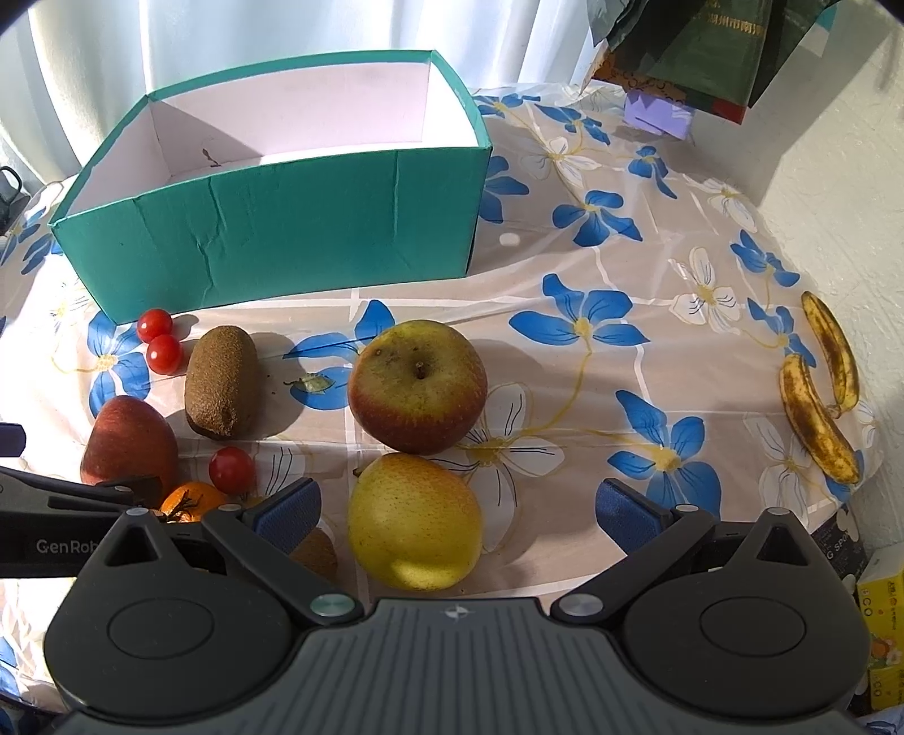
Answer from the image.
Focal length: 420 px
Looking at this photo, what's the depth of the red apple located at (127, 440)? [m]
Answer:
0.158m
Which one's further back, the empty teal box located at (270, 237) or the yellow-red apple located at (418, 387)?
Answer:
the empty teal box
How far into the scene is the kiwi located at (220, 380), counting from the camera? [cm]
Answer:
20.1cm
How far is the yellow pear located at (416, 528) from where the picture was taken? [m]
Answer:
0.165m
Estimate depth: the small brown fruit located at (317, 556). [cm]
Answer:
17.7cm
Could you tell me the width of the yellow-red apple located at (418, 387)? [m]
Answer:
0.066m
